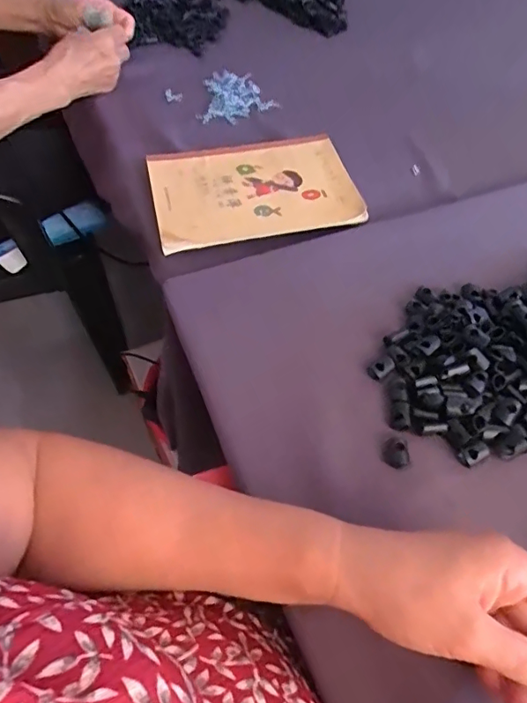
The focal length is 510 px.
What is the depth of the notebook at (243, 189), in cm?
54.3
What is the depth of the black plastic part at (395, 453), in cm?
36.5
